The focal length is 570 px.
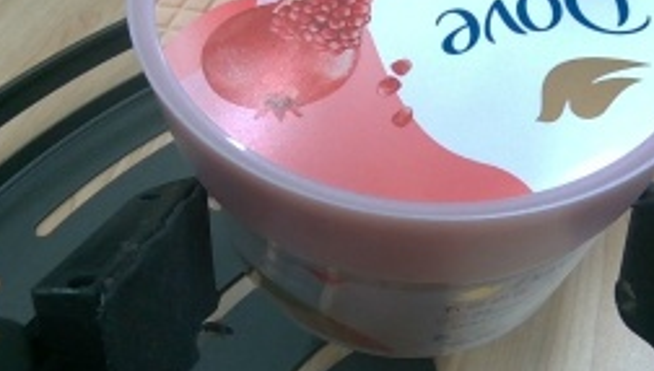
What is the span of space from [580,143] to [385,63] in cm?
2.6

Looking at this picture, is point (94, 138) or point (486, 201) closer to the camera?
point (486, 201)

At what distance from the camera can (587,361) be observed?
17.7 cm

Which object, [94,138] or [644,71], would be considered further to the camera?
[94,138]

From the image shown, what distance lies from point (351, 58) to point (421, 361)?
135 millimetres

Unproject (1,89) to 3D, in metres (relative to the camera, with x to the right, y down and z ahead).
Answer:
(-0.121, -0.036, 0.219)

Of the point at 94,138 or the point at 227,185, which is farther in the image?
the point at 94,138

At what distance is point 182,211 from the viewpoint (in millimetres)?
86

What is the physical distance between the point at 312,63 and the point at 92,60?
0.19m

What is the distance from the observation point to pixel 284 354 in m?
0.19

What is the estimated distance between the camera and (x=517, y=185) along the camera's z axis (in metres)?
0.06

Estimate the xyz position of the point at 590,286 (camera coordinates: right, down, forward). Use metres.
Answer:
(0.093, 0.036, 0.191)

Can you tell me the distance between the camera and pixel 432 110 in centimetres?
6.8

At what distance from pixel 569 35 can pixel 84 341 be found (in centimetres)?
7.1

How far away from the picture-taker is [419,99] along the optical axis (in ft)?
0.23

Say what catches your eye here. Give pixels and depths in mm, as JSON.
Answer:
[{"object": "lid", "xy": [426, 27], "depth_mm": 75}]

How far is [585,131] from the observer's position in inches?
2.59

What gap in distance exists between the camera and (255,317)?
19.8 cm
